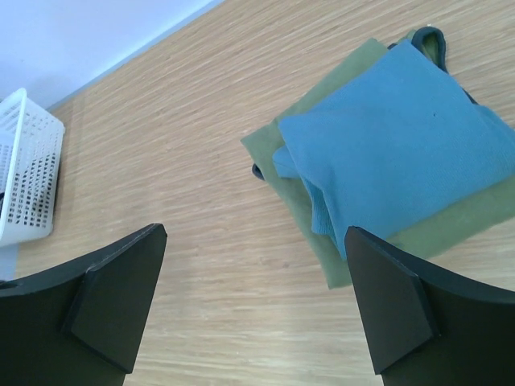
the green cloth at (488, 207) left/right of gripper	right
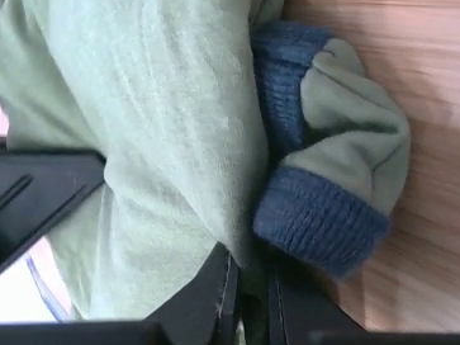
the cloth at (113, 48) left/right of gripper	left
